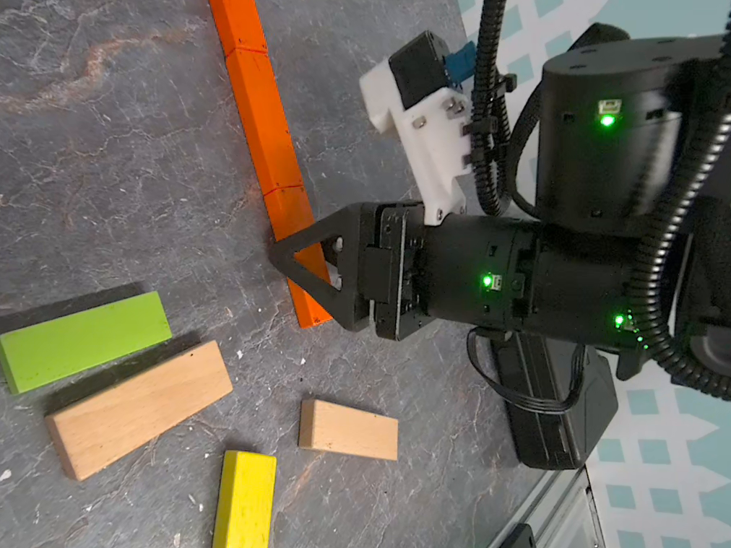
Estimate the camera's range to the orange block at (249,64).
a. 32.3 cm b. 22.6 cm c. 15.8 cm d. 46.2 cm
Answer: a. 32.3 cm
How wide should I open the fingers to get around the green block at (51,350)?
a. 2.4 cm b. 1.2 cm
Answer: a. 2.4 cm
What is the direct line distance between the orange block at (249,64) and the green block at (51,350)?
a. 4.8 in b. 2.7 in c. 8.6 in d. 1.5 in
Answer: c. 8.6 in
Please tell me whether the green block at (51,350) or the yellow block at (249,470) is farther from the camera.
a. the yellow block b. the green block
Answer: a. the yellow block
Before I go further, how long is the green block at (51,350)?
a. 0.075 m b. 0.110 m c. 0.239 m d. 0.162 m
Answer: a. 0.075 m
